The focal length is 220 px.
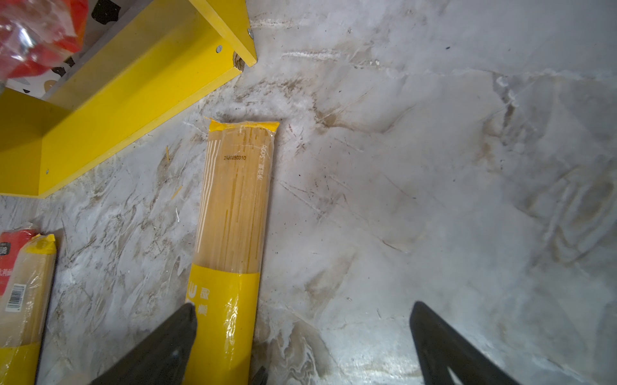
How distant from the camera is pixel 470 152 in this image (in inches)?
6.29

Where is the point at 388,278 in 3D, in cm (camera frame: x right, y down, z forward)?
(6.7, 6.4, 16.9)

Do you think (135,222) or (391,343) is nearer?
(391,343)

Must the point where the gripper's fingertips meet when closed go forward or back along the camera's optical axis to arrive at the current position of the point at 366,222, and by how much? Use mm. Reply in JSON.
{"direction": "forward", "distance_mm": 87}

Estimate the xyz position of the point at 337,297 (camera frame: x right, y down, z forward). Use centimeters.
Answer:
(2.9, 8.5, 18.3)

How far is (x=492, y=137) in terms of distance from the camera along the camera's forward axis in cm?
15.6

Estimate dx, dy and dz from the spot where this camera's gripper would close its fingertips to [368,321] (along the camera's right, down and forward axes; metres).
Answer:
(0.052, 0.047, 0.077)

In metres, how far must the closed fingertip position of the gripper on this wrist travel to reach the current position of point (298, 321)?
0.12

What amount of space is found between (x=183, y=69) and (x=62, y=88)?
351 millimetres

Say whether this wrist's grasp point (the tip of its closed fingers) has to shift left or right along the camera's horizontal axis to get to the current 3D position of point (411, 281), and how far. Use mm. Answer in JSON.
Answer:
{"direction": "right", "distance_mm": 82}

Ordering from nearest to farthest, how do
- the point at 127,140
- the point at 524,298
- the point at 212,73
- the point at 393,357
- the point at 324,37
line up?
the point at 524,298
the point at 393,357
the point at 324,37
the point at 212,73
the point at 127,140

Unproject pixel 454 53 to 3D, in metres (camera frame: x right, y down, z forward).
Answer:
(0.121, -0.103, 0.174)

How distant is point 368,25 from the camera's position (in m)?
0.21

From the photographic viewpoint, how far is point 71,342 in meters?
0.32

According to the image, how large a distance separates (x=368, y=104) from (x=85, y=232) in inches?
18.12

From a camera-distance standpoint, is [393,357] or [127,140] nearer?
[393,357]

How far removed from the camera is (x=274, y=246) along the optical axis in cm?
21.4

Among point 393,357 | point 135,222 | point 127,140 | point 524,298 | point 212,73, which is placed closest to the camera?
point 524,298

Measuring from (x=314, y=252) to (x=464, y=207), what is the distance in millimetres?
121

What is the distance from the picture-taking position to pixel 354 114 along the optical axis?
199mm

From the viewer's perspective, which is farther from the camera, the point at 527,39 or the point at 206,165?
the point at 206,165

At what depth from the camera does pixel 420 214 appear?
0.17 meters

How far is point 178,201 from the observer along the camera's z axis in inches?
10.82

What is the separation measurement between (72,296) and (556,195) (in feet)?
1.91

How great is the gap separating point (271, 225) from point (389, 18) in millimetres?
215

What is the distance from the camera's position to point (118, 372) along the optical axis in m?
0.06

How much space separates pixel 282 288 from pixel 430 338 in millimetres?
146
